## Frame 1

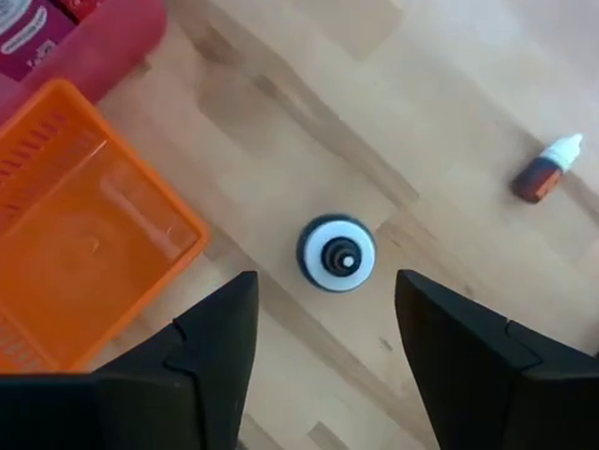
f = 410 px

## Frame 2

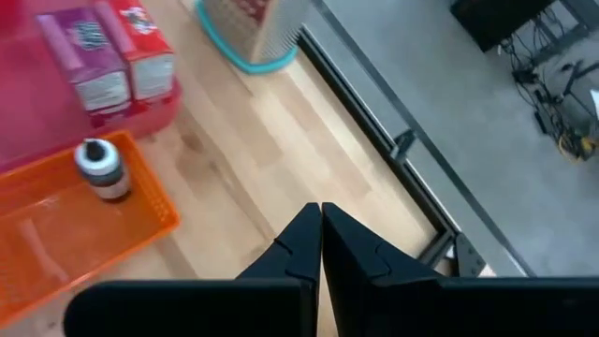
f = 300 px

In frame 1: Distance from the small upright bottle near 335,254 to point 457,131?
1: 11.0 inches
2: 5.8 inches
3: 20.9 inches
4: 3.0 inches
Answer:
2
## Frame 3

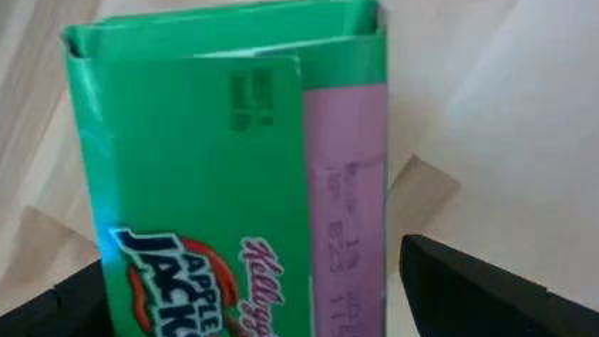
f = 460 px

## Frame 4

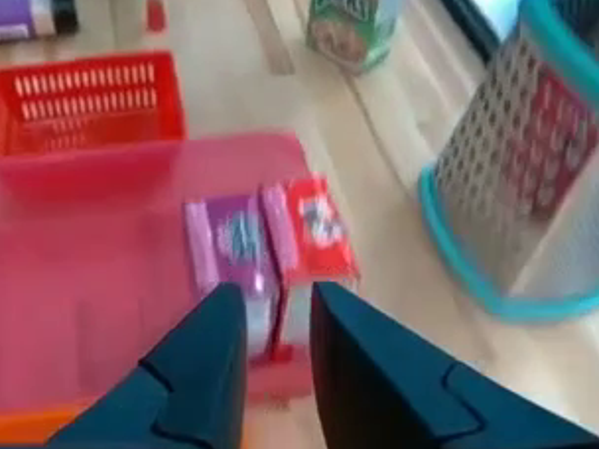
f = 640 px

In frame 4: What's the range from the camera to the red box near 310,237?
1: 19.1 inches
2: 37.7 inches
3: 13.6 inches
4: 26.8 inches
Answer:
3
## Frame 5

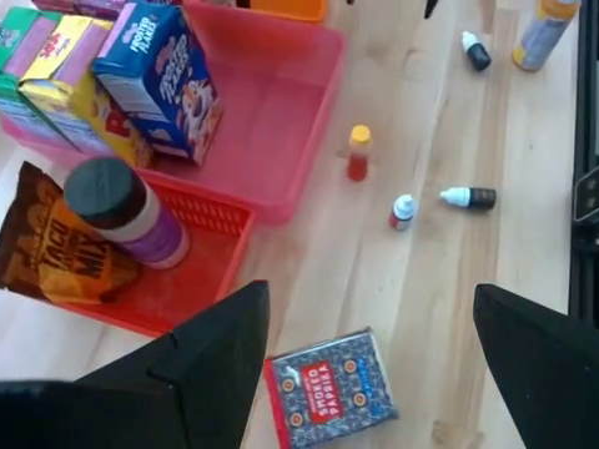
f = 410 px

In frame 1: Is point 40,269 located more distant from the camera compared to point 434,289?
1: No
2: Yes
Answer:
2
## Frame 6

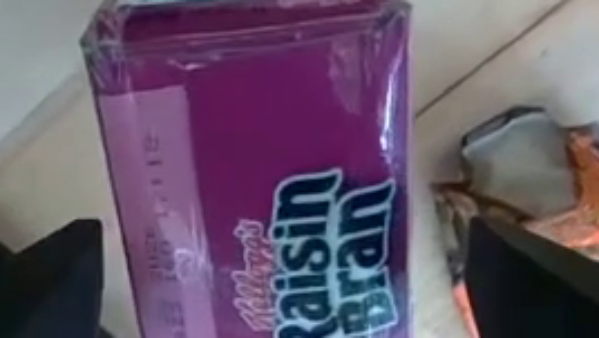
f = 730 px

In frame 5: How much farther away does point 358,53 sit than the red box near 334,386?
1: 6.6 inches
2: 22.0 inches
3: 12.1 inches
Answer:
1
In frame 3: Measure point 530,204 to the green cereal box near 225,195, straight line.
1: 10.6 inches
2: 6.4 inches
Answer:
2
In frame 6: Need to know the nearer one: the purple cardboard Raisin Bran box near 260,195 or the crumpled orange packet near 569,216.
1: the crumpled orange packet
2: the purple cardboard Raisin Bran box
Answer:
2
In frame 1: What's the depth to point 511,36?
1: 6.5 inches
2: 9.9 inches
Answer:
2
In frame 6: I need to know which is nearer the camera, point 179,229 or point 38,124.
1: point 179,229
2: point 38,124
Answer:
1
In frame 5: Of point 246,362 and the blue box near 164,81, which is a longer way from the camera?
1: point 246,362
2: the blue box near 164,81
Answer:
2
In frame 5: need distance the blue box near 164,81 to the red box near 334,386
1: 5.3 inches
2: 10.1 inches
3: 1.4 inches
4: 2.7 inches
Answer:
2
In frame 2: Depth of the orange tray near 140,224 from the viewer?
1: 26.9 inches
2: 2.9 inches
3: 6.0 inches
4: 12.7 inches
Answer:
4
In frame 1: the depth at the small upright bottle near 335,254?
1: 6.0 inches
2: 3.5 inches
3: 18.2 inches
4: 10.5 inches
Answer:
1
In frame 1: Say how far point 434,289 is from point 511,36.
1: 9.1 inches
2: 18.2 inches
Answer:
1
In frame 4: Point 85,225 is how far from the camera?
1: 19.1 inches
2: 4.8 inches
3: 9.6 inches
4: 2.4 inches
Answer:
1
